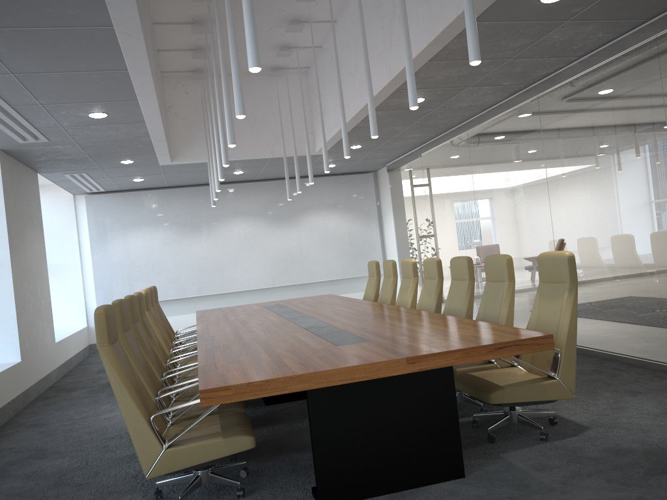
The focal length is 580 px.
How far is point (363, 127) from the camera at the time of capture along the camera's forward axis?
29.6ft

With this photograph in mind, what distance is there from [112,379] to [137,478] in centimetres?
123

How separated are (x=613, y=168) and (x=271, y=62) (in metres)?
5.99

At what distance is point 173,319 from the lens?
13117 millimetres

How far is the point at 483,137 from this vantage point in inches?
355

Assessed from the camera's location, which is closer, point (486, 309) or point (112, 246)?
point (486, 309)

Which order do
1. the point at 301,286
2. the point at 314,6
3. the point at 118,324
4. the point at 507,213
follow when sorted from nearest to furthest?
the point at 118,324 < the point at 314,6 < the point at 507,213 < the point at 301,286

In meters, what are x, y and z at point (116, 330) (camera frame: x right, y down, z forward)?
(-1.53, 0.57, 4.09)

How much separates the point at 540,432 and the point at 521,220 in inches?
173

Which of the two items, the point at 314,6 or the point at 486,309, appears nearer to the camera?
the point at 486,309

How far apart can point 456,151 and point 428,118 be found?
1253 millimetres

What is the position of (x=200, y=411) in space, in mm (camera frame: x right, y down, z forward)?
(-1063, 1286, 4609)

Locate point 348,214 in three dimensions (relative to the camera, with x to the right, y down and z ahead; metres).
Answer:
(0.37, -0.86, 13.95)

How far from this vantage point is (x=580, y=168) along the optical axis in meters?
6.89

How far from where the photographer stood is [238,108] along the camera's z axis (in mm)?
4109

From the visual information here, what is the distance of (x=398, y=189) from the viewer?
12.9m

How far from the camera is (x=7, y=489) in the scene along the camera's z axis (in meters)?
4.60

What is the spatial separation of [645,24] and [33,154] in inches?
314

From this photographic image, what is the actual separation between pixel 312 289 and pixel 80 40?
9.75m

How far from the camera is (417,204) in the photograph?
1189 cm

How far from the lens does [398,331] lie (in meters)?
4.71

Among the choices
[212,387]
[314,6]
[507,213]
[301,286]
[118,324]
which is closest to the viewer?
[212,387]
